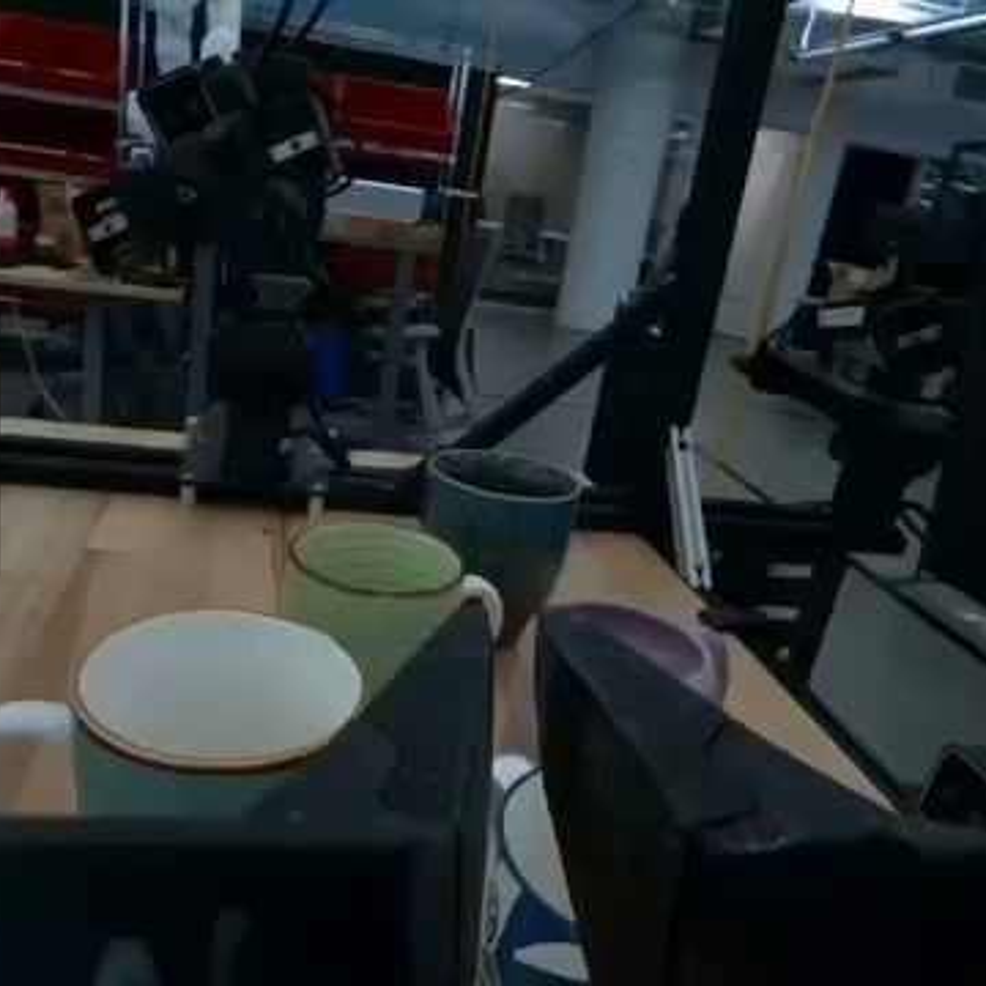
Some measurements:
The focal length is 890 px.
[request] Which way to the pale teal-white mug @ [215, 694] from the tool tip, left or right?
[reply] left
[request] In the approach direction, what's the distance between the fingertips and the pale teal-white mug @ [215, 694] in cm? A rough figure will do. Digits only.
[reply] 15
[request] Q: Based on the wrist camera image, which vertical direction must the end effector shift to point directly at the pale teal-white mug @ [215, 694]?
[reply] down
